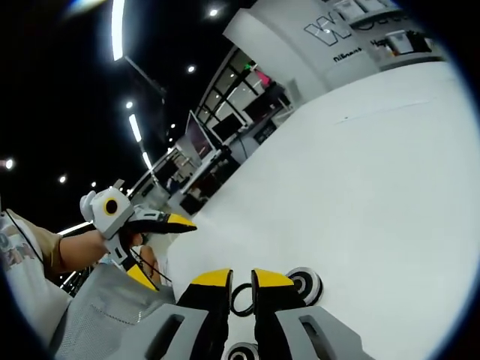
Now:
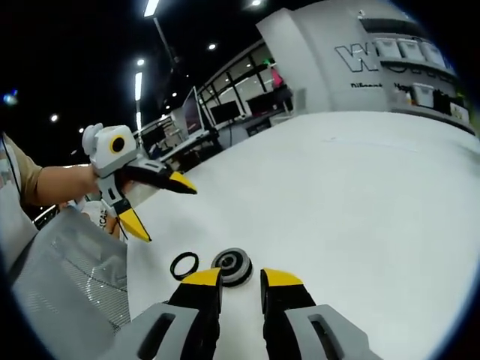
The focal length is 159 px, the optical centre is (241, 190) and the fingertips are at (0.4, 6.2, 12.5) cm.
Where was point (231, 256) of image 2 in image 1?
[298, 279]
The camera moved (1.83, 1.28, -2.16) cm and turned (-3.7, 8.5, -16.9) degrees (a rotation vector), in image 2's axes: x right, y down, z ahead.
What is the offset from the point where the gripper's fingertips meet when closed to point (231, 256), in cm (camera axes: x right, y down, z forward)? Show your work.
Same point in image 1: (298, 279)
Lens distortion: too large to triangulate
Depth ≈ 15.4 cm
Right of the camera ≈ -1.1 cm
Down from the camera ≈ 6.8 cm
From the fingertips = (right, down, depth) − fingertips = (-1.1, 6.8, 15.4) − (0.4, 6.2, 12.5) = (-1.5, 0.6, 2.9) cm
Would the fingertips close on that exact spot? no
